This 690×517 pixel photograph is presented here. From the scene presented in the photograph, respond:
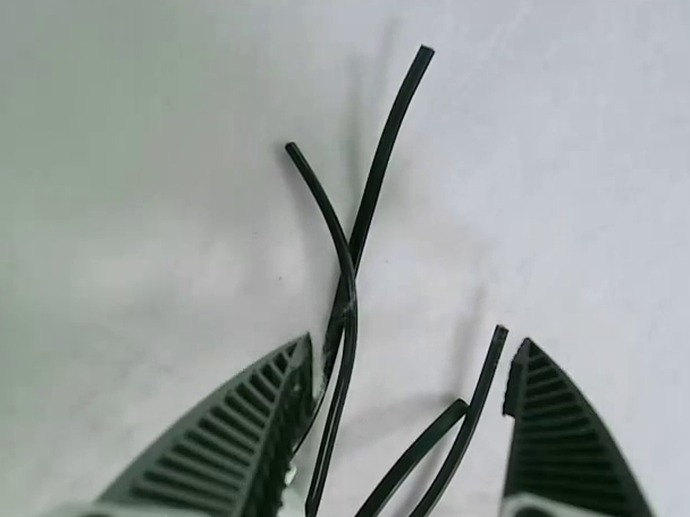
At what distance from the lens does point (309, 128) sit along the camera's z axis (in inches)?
6.49

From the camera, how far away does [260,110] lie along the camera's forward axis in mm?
162

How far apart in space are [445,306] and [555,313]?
41 mm

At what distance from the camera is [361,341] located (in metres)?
0.172

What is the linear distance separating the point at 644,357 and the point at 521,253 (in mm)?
63

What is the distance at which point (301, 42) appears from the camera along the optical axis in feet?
0.535

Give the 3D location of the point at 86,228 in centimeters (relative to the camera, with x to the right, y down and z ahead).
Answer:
(-7.8, -0.9, 15.5)

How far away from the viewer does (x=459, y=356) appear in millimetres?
178

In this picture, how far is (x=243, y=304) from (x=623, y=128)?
14.7cm

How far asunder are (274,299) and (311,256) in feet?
0.061

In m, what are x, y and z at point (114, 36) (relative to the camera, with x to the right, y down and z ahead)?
(-0.069, -0.067, 0.154)

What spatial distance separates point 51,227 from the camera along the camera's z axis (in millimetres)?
154

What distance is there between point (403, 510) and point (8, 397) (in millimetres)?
131

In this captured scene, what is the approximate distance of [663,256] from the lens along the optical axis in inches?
7.46

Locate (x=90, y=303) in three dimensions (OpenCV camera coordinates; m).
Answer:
(-0.078, 0.014, 0.156)

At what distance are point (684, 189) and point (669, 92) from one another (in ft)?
0.118

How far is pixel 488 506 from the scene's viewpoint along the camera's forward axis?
18.1 centimetres

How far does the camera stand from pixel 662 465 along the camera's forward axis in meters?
0.194
